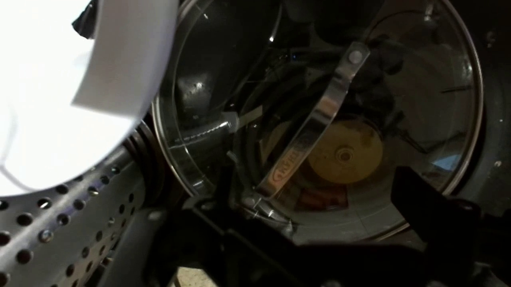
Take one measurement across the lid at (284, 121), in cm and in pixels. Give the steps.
Physical size ≈ 23.9 cm
Edges: (155, 121), (480, 121)
Apparent size = 480 − 155 = 325 px
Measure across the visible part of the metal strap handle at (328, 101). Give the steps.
Physical size ≈ 10.6 cm
Edges: (266, 196), (366, 45)
Apparent size = √((366 − 266)² + (196 − 45)²) = 181 px
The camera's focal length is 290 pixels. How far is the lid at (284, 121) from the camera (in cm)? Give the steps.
Distance = focal length × physical size / apparent size = 290 × 23.9 / 325 = 21.3 cm
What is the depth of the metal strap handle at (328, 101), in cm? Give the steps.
Distance = focal length × physical size / apparent size = 290 × 10.6 / 181 = 17.0 cm
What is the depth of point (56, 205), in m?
0.189
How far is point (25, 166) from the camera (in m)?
0.145
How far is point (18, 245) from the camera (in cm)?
16.2
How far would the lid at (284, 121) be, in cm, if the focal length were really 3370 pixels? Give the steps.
Distance = focal length × physical size / apparent size = 3370 × 23.9 / 325 = 247.8 cm
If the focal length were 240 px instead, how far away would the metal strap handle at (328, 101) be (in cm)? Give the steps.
Distance = focal length × physical size / apparent size = 240 × 10.6 / 181 = 14.1 cm
